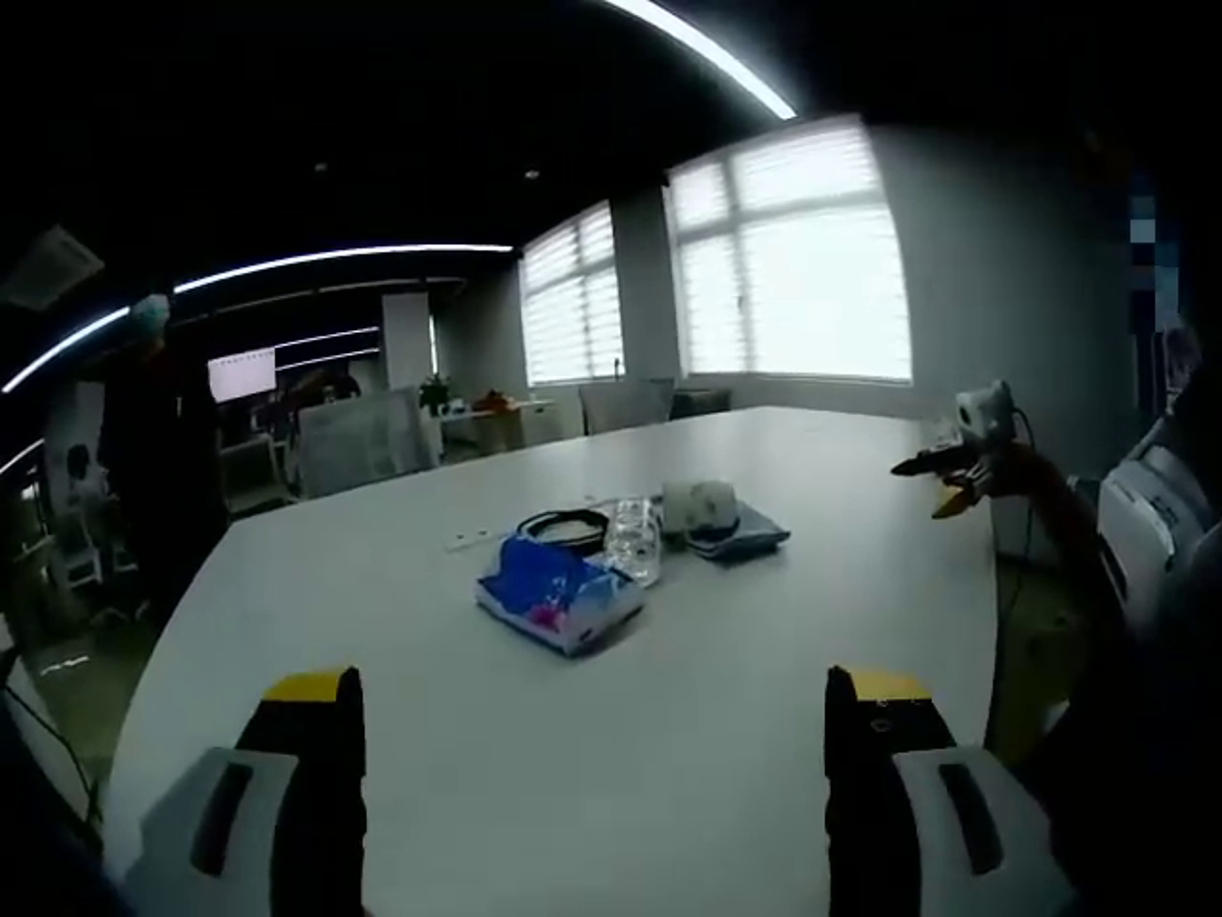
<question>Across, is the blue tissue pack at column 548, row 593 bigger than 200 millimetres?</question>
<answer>No</answer>
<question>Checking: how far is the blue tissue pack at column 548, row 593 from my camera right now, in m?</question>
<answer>0.304 metres</answer>
